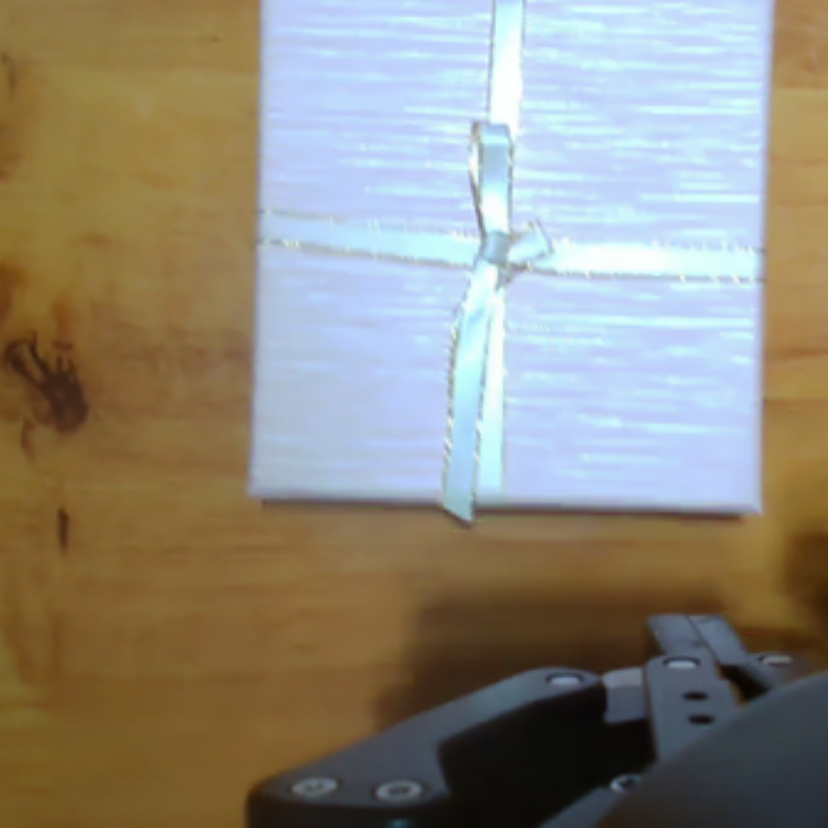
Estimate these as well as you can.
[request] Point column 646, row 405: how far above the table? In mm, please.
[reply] 31 millimeters
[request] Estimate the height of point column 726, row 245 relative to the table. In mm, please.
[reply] 32 millimeters
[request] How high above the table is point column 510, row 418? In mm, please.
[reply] 32 millimeters
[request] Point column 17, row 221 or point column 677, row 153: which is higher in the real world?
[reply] Point column 677, row 153
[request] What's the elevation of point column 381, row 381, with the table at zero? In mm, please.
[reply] 33 millimeters
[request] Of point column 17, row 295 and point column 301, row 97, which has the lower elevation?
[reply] Point column 17, row 295
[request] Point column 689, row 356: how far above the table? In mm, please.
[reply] 32 millimeters
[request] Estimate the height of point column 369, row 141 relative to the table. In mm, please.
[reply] 33 millimeters
